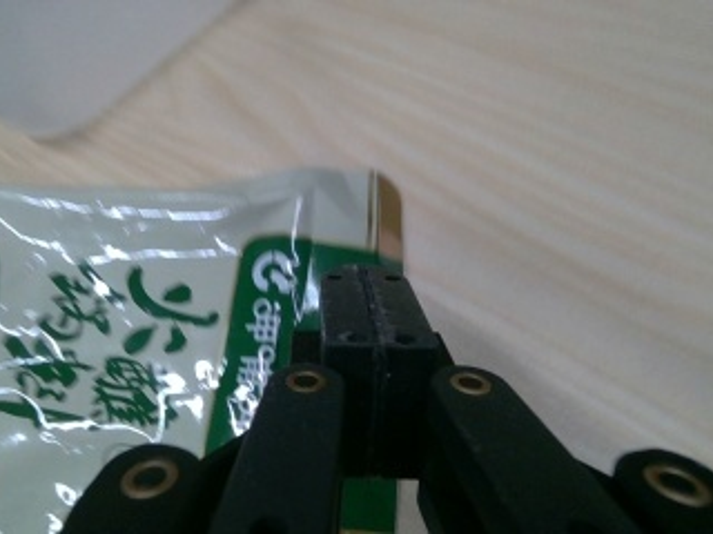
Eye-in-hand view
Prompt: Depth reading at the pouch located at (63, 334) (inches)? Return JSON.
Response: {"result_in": 5.0}

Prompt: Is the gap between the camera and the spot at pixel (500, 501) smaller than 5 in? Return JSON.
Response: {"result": true}

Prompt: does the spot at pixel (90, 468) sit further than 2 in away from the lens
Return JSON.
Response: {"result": true}

